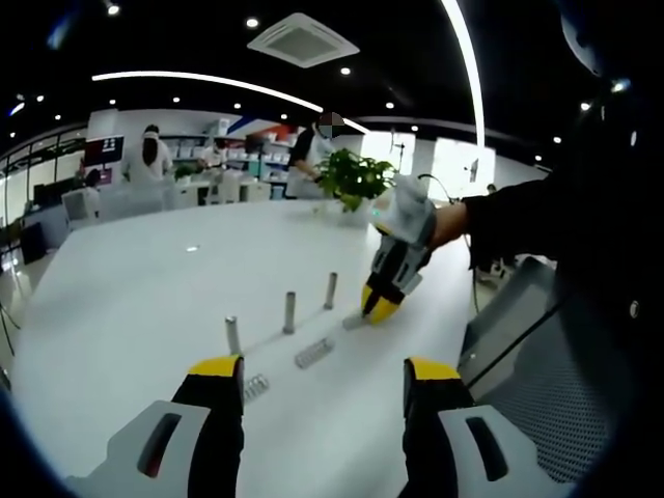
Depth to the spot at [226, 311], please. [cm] Approx. 28.7 centimetres
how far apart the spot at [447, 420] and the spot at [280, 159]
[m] Approx. 5.121 metres
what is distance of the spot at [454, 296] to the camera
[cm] Approx. 42.9 centimetres
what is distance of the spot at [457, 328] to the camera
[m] Approx. 0.317 metres
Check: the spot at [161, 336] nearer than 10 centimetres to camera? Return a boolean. False
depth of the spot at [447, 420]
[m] Approx. 0.051 metres
